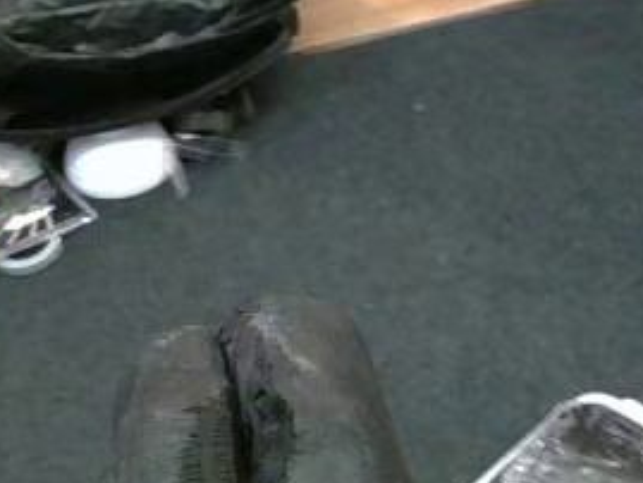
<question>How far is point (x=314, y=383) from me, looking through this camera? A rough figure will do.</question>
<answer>8 cm</answer>
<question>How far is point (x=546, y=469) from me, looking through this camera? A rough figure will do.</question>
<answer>54 cm</answer>
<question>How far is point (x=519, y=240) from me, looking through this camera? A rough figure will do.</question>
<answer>77 cm</answer>
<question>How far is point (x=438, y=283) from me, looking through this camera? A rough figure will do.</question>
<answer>74 cm</answer>
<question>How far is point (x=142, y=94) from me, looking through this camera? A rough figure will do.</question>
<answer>81 cm</answer>
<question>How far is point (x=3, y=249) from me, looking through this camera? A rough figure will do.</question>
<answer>77 cm</answer>
